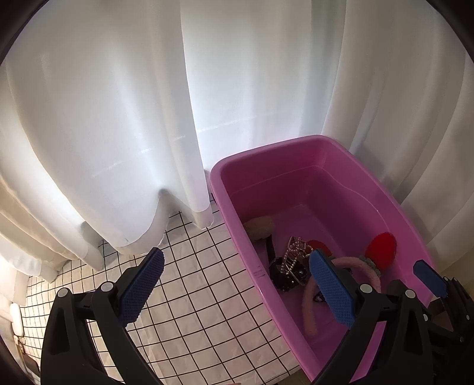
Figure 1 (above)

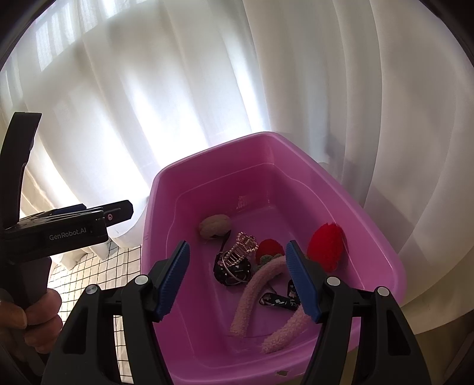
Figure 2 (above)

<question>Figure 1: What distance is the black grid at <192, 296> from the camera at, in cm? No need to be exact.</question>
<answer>That's 32cm.</answer>
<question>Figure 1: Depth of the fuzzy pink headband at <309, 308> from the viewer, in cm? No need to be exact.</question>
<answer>I'd say 28cm.</answer>
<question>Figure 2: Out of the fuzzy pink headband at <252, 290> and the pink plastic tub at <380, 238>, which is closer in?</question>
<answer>The pink plastic tub, by the look of it.</answer>
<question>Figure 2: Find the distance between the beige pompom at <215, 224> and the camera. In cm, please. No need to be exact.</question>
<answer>The depth is 34cm.</answer>
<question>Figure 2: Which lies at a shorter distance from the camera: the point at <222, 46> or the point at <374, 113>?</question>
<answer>The closer one is the point at <374, 113>.</answer>
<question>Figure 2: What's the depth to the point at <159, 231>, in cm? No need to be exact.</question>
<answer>Looks like 22cm.</answer>
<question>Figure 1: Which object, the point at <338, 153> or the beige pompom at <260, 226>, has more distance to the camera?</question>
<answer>The beige pompom at <260, 226> is deeper.</answer>
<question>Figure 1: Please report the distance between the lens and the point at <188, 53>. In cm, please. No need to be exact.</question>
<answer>Looks like 18cm.</answer>
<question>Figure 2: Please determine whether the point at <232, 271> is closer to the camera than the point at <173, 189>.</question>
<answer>Yes</answer>
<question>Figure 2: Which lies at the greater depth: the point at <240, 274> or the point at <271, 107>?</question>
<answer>The point at <271, 107> is the more distant one.</answer>
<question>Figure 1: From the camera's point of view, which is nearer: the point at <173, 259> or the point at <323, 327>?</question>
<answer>The closer one is the point at <323, 327>.</answer>
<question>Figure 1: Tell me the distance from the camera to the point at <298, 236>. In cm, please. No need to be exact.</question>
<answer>The depth is 39cm.</answer>
